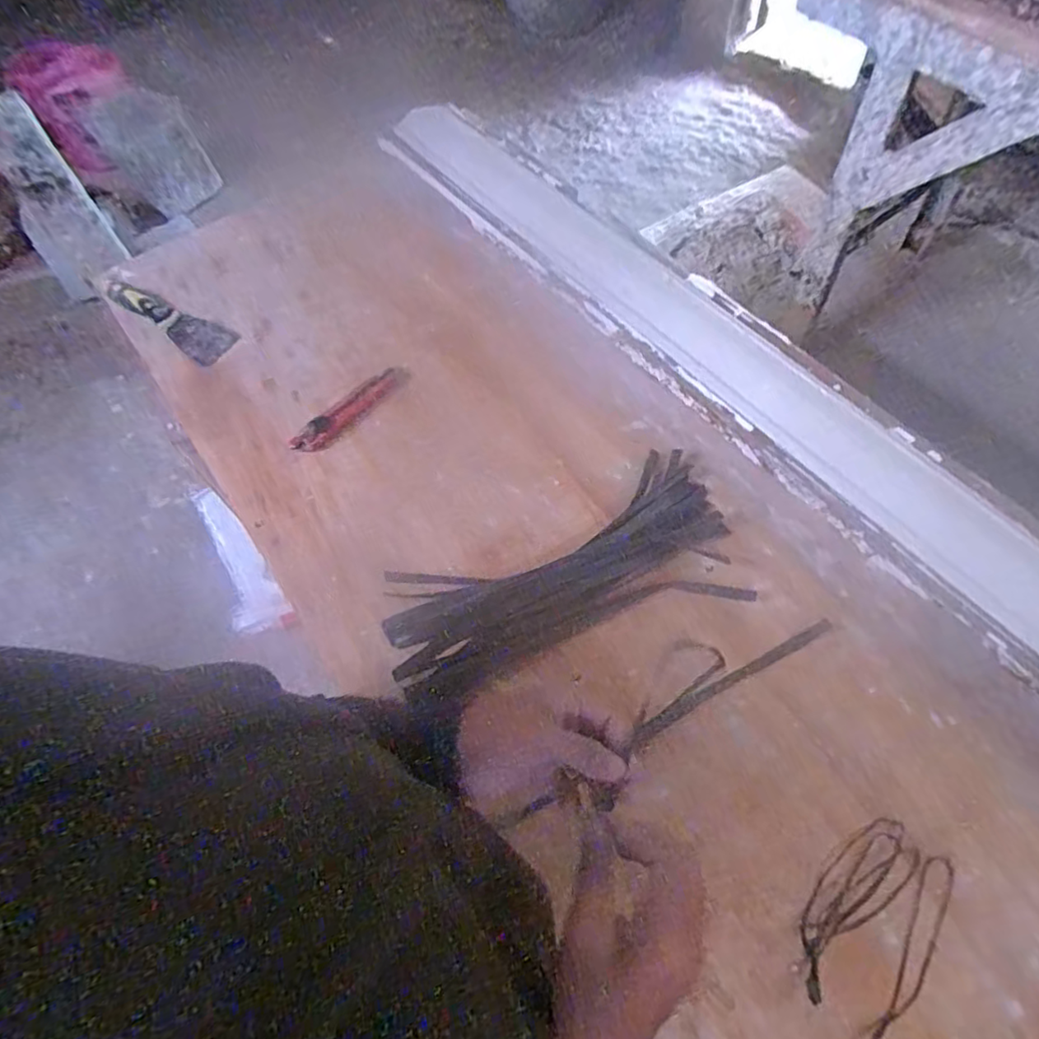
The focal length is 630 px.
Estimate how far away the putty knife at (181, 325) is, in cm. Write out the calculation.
Edges: (105, 290), (228, 351)
Actual span parallel to the image plane ≈ 17.0 cm
Apparent span = √((228 - 105)² + (351 - 290)²) = 137 px
Depth = focal length · actual span / apparent span = 630 · 17.0 / 137 = 78.2 cm
